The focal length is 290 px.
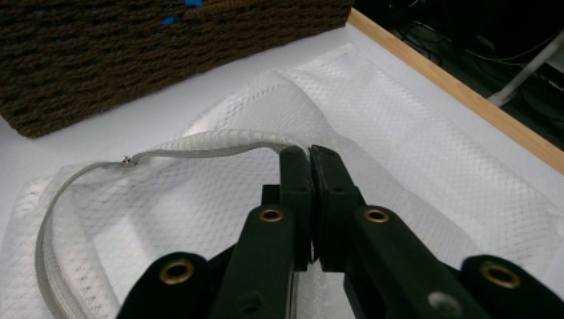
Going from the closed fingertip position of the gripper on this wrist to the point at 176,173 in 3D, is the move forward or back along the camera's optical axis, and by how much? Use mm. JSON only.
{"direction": "forward", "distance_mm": 110}

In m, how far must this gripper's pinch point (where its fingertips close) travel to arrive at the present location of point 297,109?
0.15

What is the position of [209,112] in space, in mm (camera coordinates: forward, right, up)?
(264, -66, 43)

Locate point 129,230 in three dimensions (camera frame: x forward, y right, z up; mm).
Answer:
(200, -106, -50)

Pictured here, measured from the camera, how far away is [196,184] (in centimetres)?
22.1

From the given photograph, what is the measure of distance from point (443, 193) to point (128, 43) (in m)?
0.29

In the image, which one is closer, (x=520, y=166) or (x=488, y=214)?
(x=488, y=214)

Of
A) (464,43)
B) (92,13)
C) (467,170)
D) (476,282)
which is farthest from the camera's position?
(464,43)

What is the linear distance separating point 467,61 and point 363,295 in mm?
1860

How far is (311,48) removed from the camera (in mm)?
348

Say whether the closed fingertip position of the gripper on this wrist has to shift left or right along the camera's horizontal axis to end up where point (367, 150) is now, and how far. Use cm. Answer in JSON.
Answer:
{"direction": "right", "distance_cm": 7.1}

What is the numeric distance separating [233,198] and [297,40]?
0.23 metres

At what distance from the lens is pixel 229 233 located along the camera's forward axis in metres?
0.20

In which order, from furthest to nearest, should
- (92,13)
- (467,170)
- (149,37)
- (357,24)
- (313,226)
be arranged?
(357,24), (467,170), (149,37), (92,13), (313,226)

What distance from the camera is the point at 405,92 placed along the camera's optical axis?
1.042 feet

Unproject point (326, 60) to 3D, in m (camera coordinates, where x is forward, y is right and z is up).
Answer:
(0.335, 0.052, 0.115)

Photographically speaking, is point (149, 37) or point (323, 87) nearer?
point (149, 37)

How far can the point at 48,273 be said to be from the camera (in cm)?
17.3

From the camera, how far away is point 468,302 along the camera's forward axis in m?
0.05

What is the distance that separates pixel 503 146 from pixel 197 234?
0.31m

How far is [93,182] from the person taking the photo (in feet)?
0.67

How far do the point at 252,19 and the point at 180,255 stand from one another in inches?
10.84

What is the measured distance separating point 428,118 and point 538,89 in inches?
66.18

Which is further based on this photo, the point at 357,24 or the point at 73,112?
the point at 357,24

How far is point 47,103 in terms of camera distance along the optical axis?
21.7 cm

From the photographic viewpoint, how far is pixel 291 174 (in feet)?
0.29

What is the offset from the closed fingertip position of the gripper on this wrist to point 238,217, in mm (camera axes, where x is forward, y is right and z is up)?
(94, -39, -35)
